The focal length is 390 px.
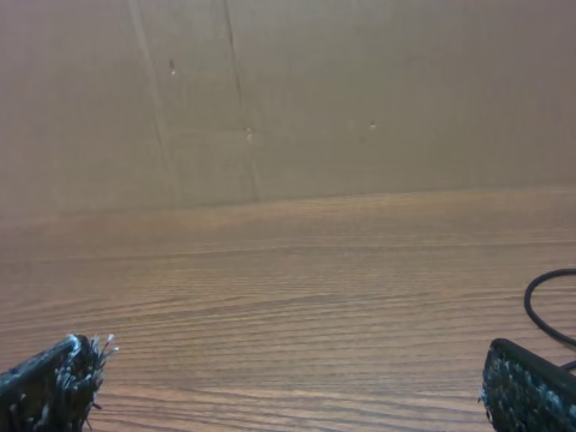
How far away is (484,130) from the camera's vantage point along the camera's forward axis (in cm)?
55.9

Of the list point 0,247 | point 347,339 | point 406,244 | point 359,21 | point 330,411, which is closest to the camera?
point 330,411

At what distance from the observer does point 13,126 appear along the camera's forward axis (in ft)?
2.21

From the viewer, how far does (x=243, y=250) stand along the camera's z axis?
0.52 meters

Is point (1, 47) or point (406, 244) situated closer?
point (406, 244)

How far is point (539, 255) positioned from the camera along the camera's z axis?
420 millimetres

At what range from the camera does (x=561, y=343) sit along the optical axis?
309mm

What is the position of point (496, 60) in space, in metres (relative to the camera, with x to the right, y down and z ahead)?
(0.283, -0.211, 0.518)

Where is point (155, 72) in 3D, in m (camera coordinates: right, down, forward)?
(-0.203, -0.220, 0.597)

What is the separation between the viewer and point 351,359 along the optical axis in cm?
32.7

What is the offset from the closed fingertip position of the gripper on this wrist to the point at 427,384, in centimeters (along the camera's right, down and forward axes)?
(10.5, 9.4, 19.9)

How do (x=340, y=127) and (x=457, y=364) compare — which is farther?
(x=340, y=127)

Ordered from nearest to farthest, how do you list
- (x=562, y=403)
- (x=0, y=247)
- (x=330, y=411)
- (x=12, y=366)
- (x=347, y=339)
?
(x=562, y=403)
(x=330, y=411)
(x=347, y=339)
(x=12, y=366)
(x=0, y=247)

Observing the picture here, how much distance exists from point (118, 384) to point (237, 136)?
39.8cm

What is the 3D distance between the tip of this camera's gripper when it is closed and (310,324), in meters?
0.29

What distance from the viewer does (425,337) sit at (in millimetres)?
336

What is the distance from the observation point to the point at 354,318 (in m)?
0.37

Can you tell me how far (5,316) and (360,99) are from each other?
533 mm

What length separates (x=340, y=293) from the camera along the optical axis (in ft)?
1.34

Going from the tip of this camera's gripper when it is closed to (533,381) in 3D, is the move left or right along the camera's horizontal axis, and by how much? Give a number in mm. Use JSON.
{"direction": "right", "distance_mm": 47}

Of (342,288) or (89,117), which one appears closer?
(342,288)

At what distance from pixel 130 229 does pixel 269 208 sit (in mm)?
225

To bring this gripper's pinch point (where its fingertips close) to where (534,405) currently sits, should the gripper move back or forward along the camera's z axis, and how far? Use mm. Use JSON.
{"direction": "back", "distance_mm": 18}

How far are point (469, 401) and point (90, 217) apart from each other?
655 millimetres

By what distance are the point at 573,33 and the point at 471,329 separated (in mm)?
426

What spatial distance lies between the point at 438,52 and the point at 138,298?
50.1 cm

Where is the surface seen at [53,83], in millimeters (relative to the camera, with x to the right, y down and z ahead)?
(-378, -214, 630)
